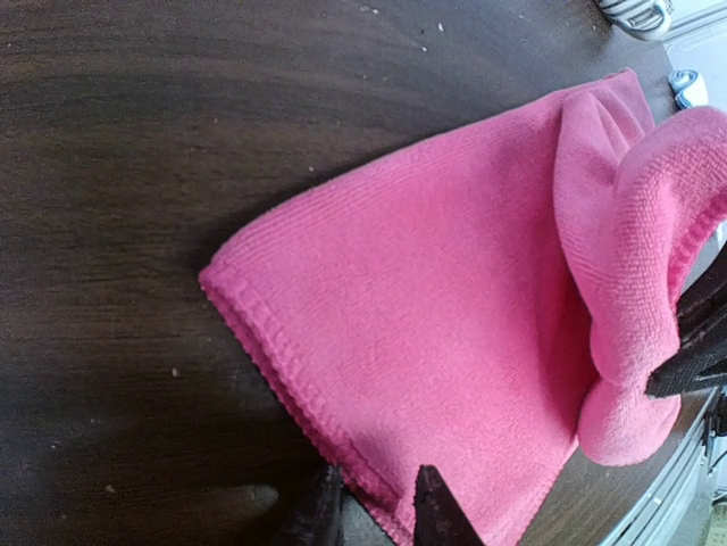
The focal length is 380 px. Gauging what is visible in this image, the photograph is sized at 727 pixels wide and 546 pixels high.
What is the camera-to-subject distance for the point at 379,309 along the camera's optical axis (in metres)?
0.103

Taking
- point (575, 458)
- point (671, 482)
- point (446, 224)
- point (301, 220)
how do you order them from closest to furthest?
point (301, 220) < point (446, 224) < point (575, 458) < point (671, 482)

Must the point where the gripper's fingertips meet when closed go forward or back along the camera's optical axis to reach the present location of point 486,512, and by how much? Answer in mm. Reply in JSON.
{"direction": "forward", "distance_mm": 25}

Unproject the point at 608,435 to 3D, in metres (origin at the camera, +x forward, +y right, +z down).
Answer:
(0.102, 0.076, 0.049)

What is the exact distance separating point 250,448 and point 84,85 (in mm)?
102

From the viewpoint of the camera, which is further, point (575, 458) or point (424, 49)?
point (575, 458)

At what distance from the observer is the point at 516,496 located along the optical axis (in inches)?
4.96

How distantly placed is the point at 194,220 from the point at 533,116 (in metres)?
0.152

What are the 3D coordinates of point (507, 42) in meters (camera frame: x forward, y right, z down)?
(0.165, 0.071, -0.127)

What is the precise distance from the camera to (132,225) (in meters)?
0.076

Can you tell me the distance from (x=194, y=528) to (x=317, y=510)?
36mm

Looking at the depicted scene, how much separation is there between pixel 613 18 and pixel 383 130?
38.1 centimetres

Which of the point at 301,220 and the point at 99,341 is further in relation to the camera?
the point at 301,220

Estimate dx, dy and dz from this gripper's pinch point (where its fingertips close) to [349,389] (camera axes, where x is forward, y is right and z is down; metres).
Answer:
(0.002, -0.007, -0.026)

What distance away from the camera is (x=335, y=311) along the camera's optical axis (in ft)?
0.316

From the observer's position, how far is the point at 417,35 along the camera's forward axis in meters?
0.130

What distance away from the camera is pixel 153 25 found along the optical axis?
3.08 inches

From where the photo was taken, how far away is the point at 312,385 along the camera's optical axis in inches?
3.57

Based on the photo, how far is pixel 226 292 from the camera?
8.2 cm

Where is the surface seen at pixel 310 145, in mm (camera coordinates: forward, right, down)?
(102, -18, -39)

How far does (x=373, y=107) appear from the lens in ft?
0.376

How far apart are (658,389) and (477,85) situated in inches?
5.29

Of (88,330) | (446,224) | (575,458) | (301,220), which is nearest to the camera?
(88,330)

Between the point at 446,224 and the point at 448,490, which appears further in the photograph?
the point at 446,224

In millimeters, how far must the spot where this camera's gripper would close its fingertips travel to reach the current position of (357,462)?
8

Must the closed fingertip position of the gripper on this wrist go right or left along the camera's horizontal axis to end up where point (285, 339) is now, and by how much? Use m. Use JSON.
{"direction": "left", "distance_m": 0.022}

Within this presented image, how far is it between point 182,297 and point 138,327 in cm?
1.3
